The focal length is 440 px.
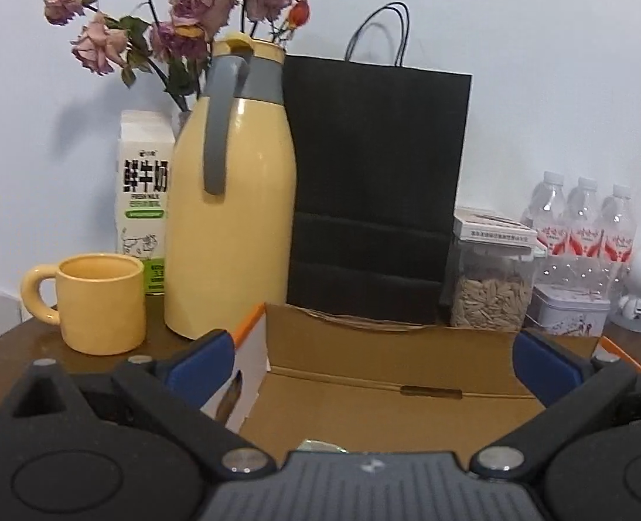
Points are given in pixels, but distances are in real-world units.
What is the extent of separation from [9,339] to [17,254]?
509 millimetres

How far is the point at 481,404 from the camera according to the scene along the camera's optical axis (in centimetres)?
36.6

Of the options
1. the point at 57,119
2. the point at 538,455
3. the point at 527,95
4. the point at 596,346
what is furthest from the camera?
the point at 57,119

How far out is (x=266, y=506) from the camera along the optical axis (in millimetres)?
52

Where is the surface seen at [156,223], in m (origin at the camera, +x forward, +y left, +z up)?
(0.520, 0.206, 0.043)

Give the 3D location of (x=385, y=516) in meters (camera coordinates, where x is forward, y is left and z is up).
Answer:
(0.050, -0.007, -0.034)

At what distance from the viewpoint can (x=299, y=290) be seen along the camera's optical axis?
1.849 ft

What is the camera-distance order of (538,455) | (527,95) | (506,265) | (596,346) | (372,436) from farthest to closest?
(527,95) → (506,265) → (596,346) → (372,436) → (538,455)

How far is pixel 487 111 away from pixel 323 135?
10.09 inches

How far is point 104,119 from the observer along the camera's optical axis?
26.17 inches

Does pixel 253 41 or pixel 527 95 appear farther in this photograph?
pixel 527 95

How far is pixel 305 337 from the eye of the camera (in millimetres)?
385

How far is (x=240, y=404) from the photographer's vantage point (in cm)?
31.2

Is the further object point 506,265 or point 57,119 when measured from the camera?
point 57,119

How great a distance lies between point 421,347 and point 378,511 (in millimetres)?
337

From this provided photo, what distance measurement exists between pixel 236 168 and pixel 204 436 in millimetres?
351

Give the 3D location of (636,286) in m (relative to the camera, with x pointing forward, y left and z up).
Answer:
(0.563, -0.495, -0.052)

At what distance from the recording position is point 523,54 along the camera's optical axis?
1.819 feet

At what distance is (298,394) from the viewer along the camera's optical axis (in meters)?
0.367

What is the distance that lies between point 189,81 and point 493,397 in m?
0.515

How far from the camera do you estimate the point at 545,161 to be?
0.590m

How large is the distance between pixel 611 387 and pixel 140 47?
61.2cm

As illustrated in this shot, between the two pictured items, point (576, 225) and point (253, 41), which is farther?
point (576, 225)
